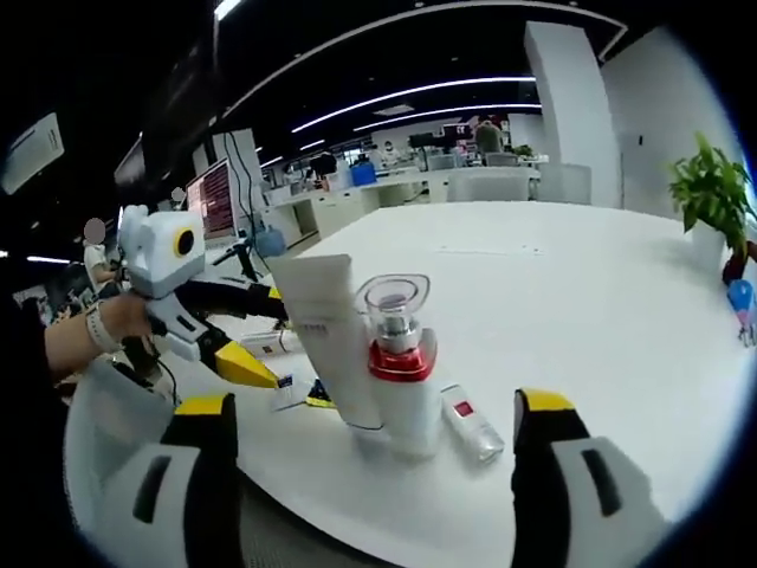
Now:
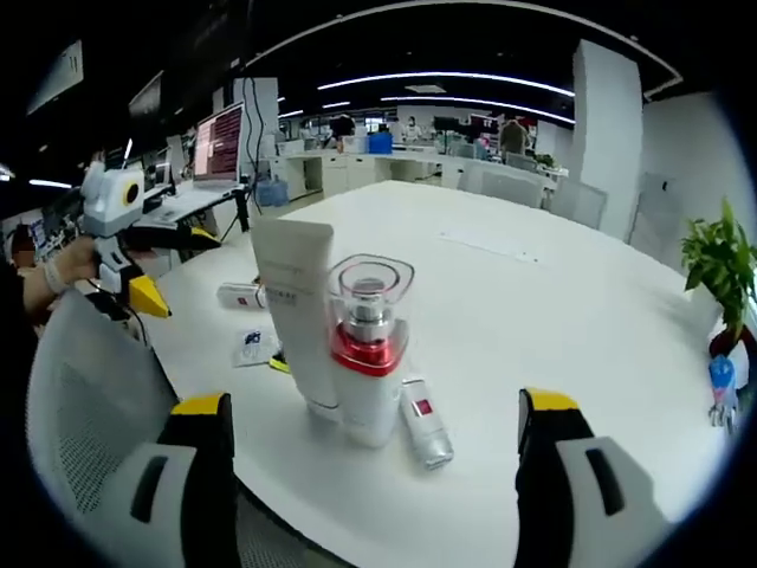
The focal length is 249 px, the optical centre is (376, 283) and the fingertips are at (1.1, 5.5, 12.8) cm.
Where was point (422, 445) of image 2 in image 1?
[471, 443]
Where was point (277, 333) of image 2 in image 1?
[313, 366]
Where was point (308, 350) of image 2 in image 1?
[345, 378]
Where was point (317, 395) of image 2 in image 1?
[361, 420]
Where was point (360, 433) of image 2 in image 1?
[408, 445]
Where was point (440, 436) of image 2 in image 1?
[485, 432]
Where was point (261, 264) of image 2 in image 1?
[288, 303]
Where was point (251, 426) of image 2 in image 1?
[297, 462]
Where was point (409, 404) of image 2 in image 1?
[450, 407]
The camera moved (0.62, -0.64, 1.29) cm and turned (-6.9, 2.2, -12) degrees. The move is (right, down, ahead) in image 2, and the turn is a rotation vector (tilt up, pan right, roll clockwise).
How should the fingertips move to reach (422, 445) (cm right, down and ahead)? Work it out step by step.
In image 1: (471, 443)
Lens distortion: too large to triangulate
Estimated depth ≈ 16.4 cm
Right of the camera ≈ 3.7 cm
Down from the camera ≈ 12.8 cm
Offset = (right, down, depth) − fingertips = (3.7, 12.8, 16.4) − (1.1, 5.5, 12.8) = (2.6, 7.3, 3.6) cm
Between the fingers? no
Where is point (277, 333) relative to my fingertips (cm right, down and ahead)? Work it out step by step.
In image 1: (313, 366)
Lens distortion: too large to triangulate
Estimated depth ≈ 15.8 cm
Right of the camera ≈ -6.7 cm
Down from the camera ≈ 3.4 cm
Offset = (right, down, depth) − fingertips = (-6.7, 3.4, 15.8) − (1.1, 5.5, 12.8) = (-7.8, -2.1, 3.0) cm
Between the fingers? no
